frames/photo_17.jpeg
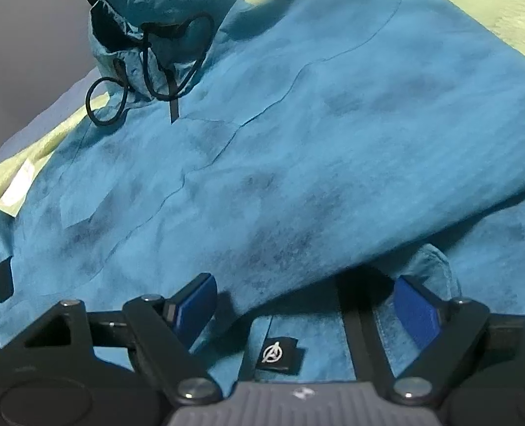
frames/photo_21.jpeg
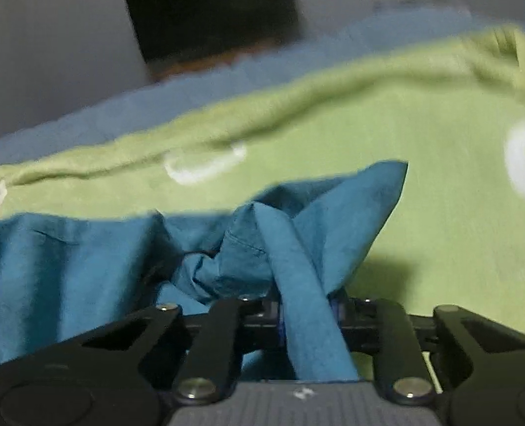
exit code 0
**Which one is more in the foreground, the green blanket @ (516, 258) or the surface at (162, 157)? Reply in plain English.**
From the camera's viewpoint, the closer of the green blanket @ (516, 258) and the surface at (162, 157) is the green blanket @ (516, 258).

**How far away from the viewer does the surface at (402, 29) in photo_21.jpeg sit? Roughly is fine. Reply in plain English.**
Along the camera's viewing axis, the surface at (402, 29) in photo_21.jpeg is 25 inches out.

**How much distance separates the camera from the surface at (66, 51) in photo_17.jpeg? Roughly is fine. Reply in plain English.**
The z-distance from the camera to the surface at (66, 51) in photo_17.jpeg is 82 inches.

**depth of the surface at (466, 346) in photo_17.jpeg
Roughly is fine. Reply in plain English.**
The z-distance from the camera to the surface at (466, 346) in photo_17.jpeg is 3 inches.

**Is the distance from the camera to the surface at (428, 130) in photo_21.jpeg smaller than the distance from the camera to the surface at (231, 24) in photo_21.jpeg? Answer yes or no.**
Yes.

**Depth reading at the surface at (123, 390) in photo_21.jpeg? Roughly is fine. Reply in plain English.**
The camera is separated from the surface at (123, 390) in photo_21.jpeg by 2 inches.

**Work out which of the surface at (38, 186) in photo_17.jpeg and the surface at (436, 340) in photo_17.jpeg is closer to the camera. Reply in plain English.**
Checking the surface at (38, 186) in photo_17.jpeg against the surface at (436, 340) in photo_17.jpeg, the one with less depth is the surface at (436, 340) in photo_17.jpeg.

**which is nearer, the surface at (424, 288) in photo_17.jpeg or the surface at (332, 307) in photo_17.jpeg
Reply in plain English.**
Between the surface at (424, 288) in photo_17.jpeg and the surface at (332, 307) in photo_17.jpeg, the one closer to the camera is the surface at (424, 288) in photo_17.jpeg.

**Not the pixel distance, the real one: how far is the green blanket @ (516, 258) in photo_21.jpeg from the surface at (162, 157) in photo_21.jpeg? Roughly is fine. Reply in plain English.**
The green blanket @ (516, 258) in photo_21.jpeg and the surface at (162, 157) in photo_21.jpeg are 16 inches apart.

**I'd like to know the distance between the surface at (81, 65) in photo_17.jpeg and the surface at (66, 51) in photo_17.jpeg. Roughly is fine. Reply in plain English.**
The distance from the surface at (81, 65) in photo_17.jpeg to the surface at (66, 51) in photo_17.jpeg is 6 inches.

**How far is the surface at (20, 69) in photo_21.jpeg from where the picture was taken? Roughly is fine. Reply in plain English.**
Seen from the camera, the surface at (20, 69) in photo_21.jpeg lies at a depth of 86 inches.

